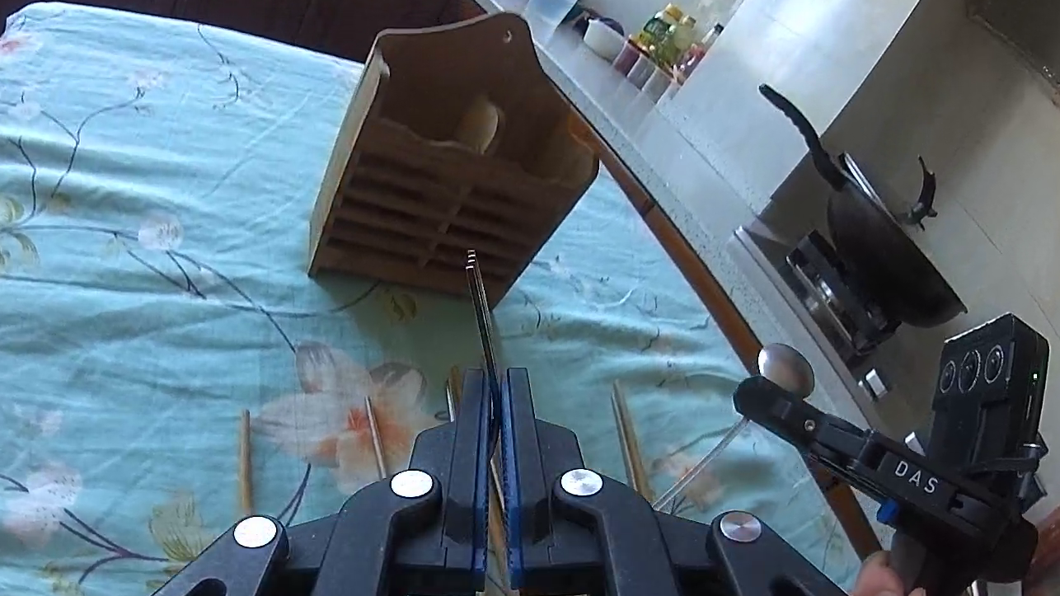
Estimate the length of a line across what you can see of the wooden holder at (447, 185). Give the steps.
Real size ≈ 19.2 cm
Edges: (439, 292), (482, 17)
Size in the image = √((482 - 439)² + (292 - 17)²) = 278 px
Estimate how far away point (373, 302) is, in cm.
33.7
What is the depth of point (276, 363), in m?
0.263
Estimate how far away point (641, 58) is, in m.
1.309
